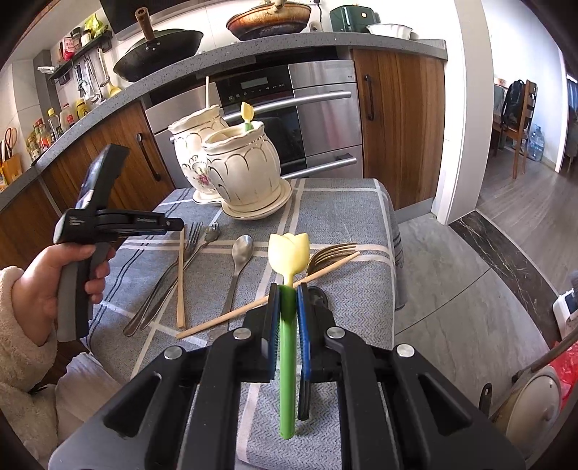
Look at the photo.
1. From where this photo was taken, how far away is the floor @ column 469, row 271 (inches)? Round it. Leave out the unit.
26
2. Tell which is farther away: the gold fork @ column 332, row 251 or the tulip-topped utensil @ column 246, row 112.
tulip-topped utensil
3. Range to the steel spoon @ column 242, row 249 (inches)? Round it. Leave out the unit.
10
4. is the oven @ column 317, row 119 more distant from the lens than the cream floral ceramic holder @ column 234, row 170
Yep
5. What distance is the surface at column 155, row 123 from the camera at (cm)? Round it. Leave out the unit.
45
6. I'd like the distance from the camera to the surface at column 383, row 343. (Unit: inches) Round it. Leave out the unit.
6
